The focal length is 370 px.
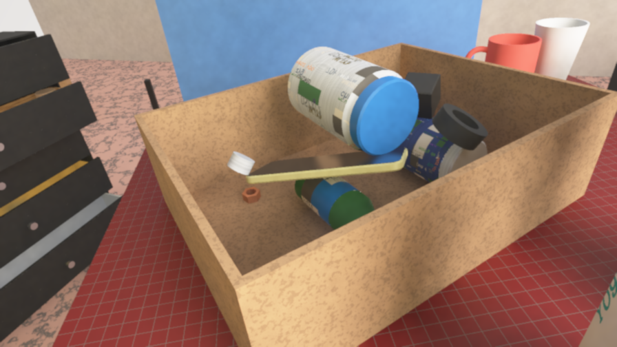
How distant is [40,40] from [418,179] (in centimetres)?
130.4

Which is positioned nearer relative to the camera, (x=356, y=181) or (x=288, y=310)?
(x=288, y=310)

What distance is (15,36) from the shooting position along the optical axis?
1202mm

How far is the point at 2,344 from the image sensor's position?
1153 millimetres

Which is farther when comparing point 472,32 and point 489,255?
point 472,32

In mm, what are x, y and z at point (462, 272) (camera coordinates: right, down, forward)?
(139, 89, 337)

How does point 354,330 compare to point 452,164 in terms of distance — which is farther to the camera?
point 452,164

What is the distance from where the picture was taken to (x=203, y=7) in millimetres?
895

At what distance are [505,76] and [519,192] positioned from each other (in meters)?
0.183

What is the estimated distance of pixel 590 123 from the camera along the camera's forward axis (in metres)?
0.347

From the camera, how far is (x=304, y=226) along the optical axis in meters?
0.412

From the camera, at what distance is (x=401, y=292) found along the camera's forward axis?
11.54 inches

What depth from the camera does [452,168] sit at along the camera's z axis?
1.318 ft

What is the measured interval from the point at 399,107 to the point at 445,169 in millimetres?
103

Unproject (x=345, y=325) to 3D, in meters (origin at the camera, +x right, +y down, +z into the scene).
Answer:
(0.027, 0.109, 0.270)

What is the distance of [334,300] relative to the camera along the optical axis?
249 millimetres

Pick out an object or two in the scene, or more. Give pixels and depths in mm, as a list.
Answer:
- cup (558, 45): 630 mm
- cap (240, 163): 370 mm
- phone (329, 166): 358 mm
- nut (251, 195): 454 mm

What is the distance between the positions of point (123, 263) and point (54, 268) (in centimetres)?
114.0
